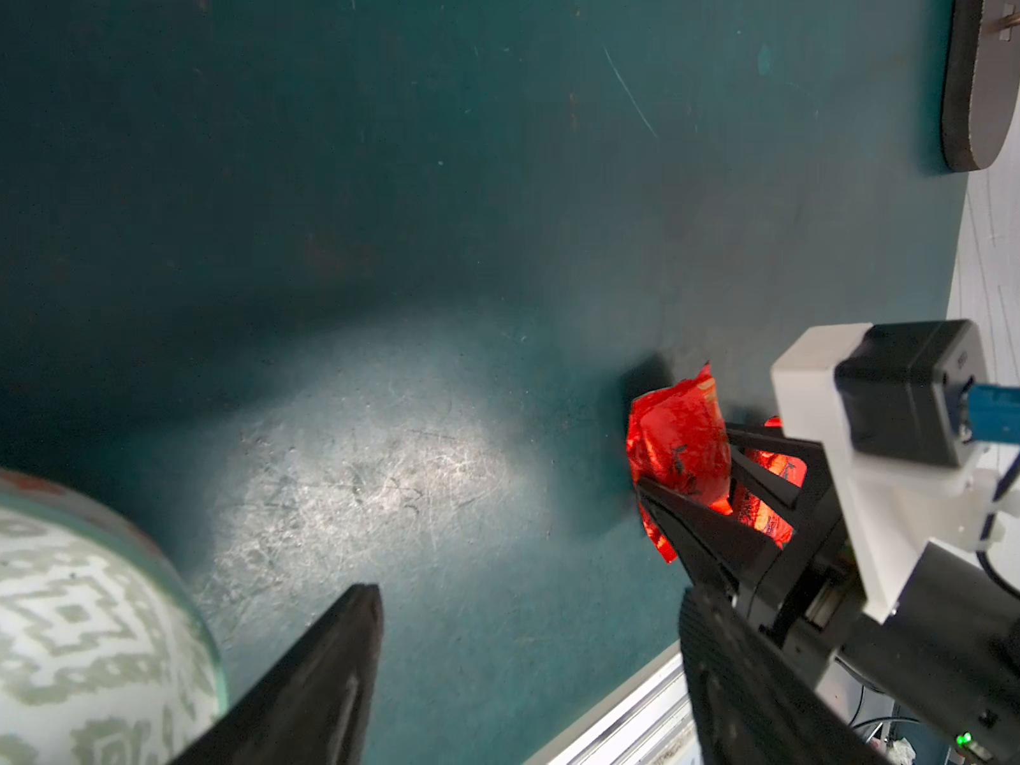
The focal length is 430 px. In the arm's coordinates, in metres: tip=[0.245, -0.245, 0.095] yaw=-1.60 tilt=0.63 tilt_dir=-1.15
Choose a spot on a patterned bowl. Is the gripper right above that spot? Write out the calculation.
Patterned bowl: at (74, 660)
Going straight down, the gripper lands at: (410, 470)
Offset right in the image ≈ -0.092 m
Offset up in the image ≈ -0.021 m
Image right, in the arm's axes = (cos(yaw), sin(yaw)) = (cos(-1.60), sin(-1.60)) = (-0.029, -1.000)
Image up, in the arm's axes = (-sin(yaw), cos(yaw)) = (1.000, -0.029)
Move = offset right × image right + offset up × image up = -0.092 × (-0.029, -1.000) + (-0.021) × (1.000, -0.029) = (-0.018, 0.093) m
New position = tip + move = (0.245, -0.245) + (-0.018, 0.093) = (0.227, -0.152) m
Length of the move = √((-0.018)² + 0.093²) = 0.095 m
Lined up (within 0.02 m)? 0.095 ≥ 0.02, so no
